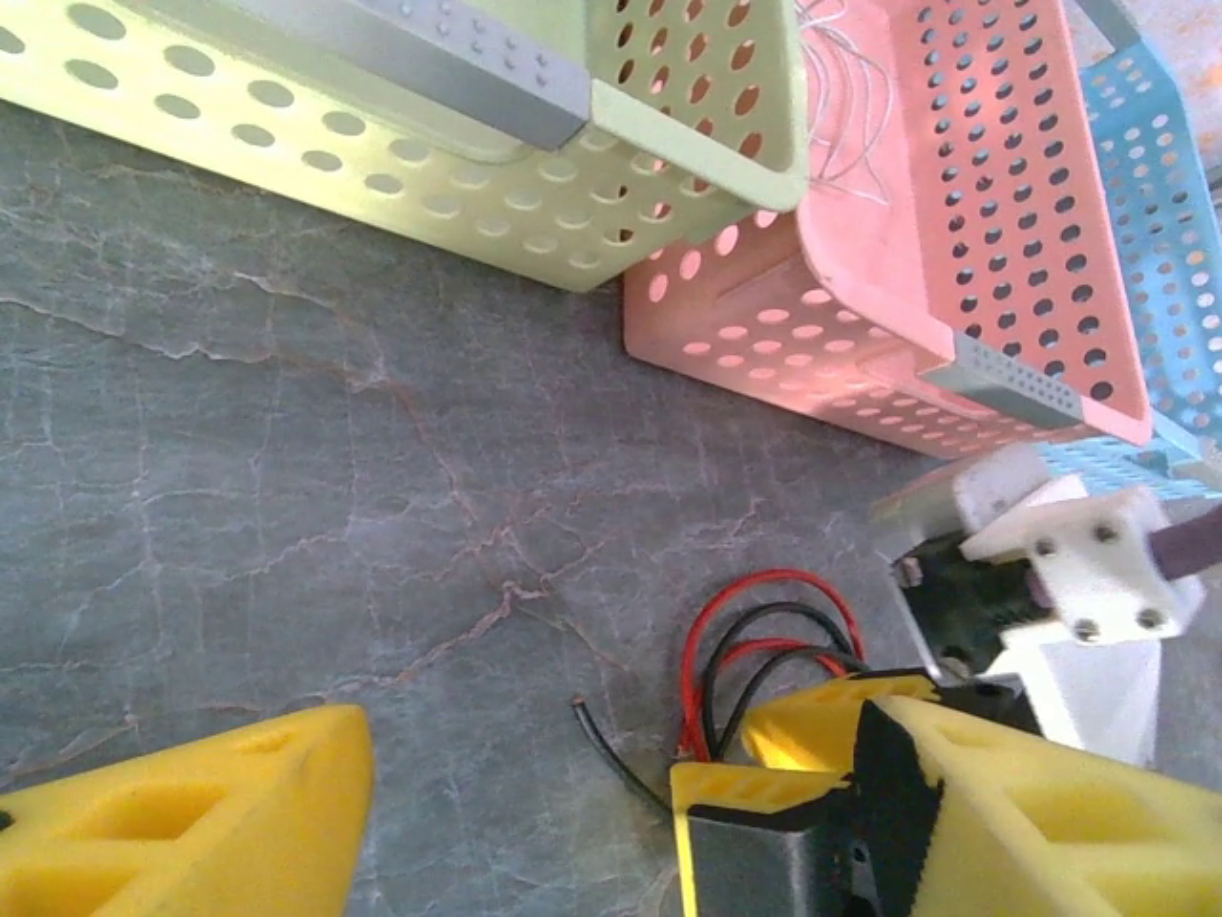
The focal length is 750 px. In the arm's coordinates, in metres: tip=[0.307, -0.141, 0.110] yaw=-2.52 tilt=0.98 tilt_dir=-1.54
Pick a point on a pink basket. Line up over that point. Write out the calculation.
Pink basket: pixel (888, 358)
Going straight down, the gripper lands at: (332, 724)
Offset right in the picture ≈ 0.129 m
Offset up in the picture ≈ 0.101 m
Picture right, in the arm's axes = (cos(yaw), sin(yaw)) = (cos(-2.52), sin(-2.52)) = (-0.813, -0.582)
Picture up, in the arm's axes = (-sin(yaw), cos(yaw)) = (0.582, -0.813)
Move = offset right × picture right + offset up × picture up = 0.129 × (-0.813, -0.582) + 0.101 × (0.582, -0.813) = (-0.046, -0.157) m
Target = tip + move = (0.307, -0.141) + (-0.046, -0.157) = (0.261, -0.298) m
Distance to move = √((-0.046)² + (-0.157)²) = 0.164 m
Lined up before moving (within 0.02 m)? 0.164 ≥ 0.02, so no
